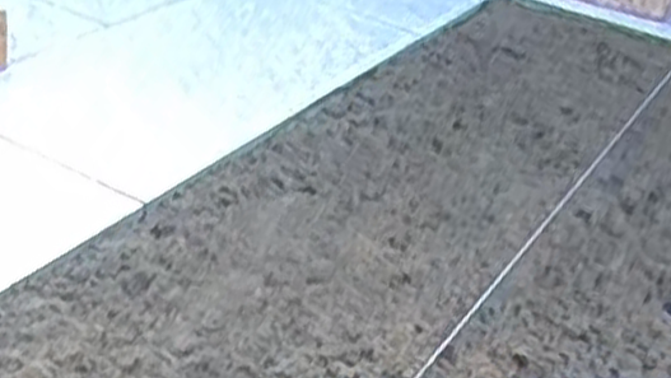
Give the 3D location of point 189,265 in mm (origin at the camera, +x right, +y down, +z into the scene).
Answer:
(-121, 63, 838)

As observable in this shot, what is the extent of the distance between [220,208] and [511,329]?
28.1cm

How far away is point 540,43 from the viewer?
1.42 metres

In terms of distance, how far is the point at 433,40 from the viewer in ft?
4.45

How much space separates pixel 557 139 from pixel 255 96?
1.123 feet

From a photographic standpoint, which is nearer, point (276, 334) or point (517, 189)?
point (276, 334)

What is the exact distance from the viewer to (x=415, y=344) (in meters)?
0.81

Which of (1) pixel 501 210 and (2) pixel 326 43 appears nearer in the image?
(1) pixel 501 210

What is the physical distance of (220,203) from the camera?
0.94 metres

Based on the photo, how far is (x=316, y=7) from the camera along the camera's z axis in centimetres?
138.1

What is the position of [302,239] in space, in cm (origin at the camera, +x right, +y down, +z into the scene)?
(-3.0, 4.6, 91.2)

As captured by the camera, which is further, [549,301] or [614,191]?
[614,191]

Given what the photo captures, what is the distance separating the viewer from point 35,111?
1047 mm

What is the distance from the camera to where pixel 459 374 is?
81.7 cm

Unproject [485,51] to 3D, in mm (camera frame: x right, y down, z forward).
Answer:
(197, -181, 1343)

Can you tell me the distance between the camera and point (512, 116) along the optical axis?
3.920ft

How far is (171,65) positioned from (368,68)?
0.24m

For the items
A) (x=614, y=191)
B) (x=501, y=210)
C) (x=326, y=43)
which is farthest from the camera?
(x=326, y=43)

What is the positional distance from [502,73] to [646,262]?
1.034ft

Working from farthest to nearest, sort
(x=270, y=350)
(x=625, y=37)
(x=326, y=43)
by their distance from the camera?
(x=625, y=37), (x=326, y=43), (x=270, y=350)

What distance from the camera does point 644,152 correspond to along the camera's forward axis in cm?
124.2

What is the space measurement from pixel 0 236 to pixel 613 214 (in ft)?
2.09

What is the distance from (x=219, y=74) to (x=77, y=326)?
482mm
